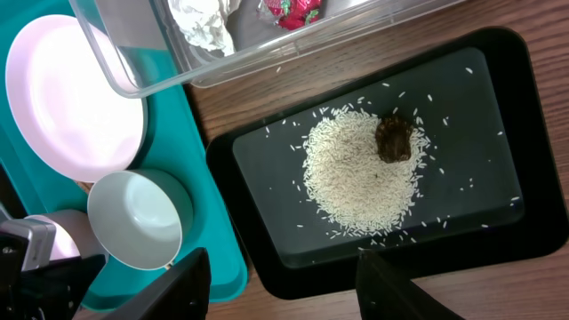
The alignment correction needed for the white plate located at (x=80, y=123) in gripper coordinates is 24.7 centimeters left and 3.4 centimeters down.
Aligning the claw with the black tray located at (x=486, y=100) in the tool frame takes 17.3 centimeters right and 1.5 centimeters up.
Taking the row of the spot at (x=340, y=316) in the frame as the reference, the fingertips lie above it.
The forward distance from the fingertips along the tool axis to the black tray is 17.1 centimeters.
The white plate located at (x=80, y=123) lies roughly 36.1 centimeters from the fingertips.
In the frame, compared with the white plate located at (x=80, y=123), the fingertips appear lower.
